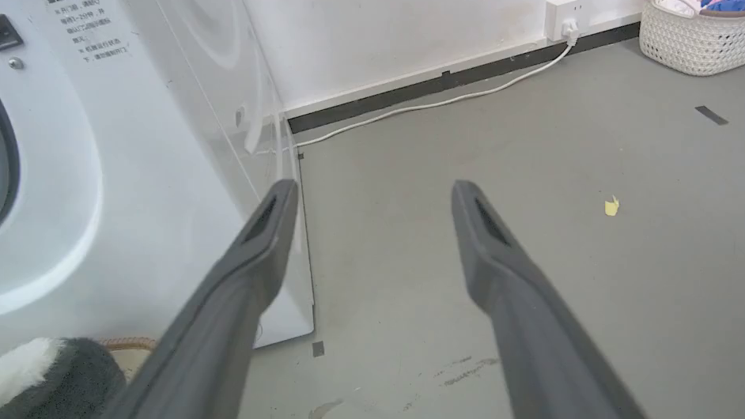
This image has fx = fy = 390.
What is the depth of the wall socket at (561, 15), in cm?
90.7
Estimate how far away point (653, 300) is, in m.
0.50
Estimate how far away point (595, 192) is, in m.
0.65
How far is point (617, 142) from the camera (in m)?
0.72
